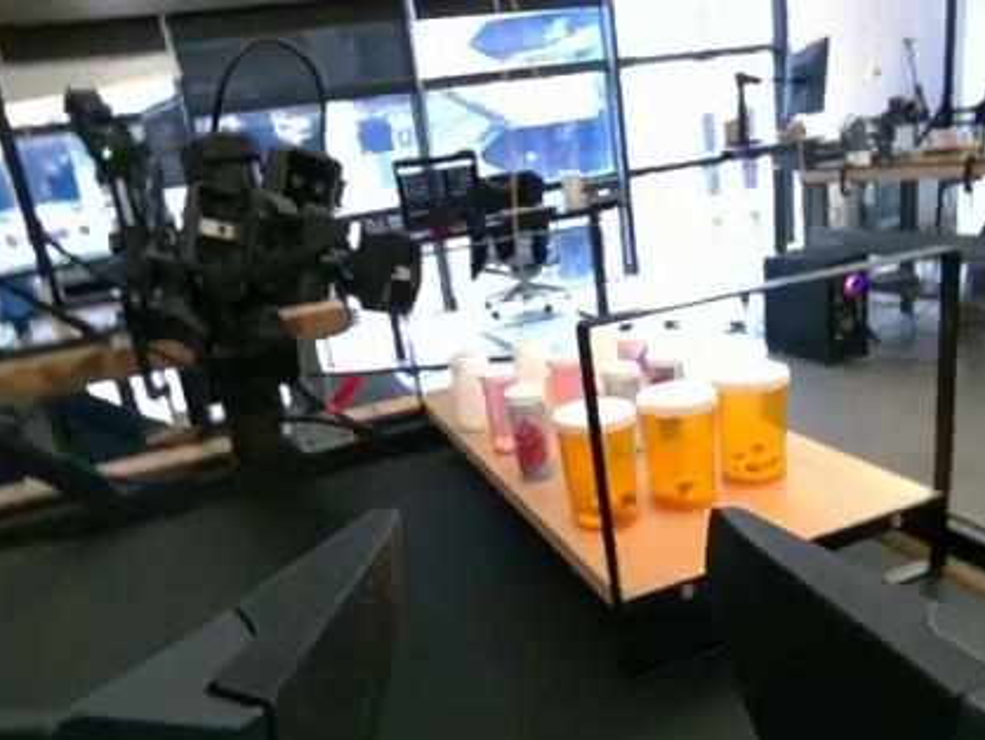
The off-center distance of the small medicine bottle seen at (679, 401) from the gripper centerline is 89 millimeters to the right.
In the pointing direction, the distance still to close between the jaws and the small medicine bottle seen at (679, 401) is 309 millimeters.
Along the gripper's pointing direction, the round cap seen at (521, 392) lies ahead of the fingertips by 424 millimeters.
